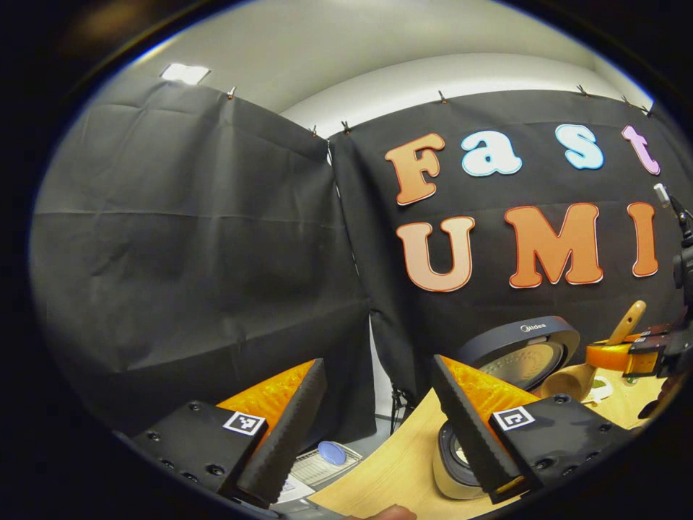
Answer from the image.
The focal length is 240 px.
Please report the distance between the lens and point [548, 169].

Approx. 20.2 inches.

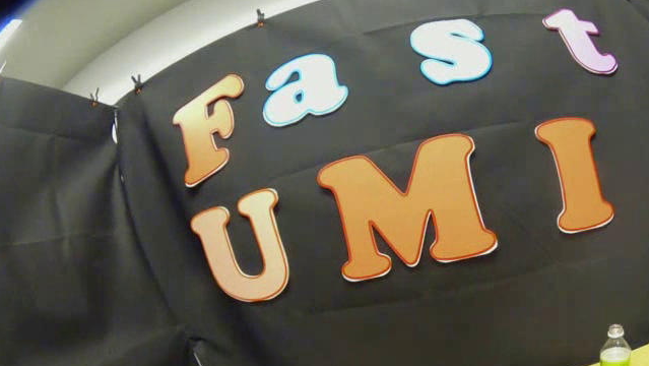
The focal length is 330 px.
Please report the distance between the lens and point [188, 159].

Approx. 38.0 inches.

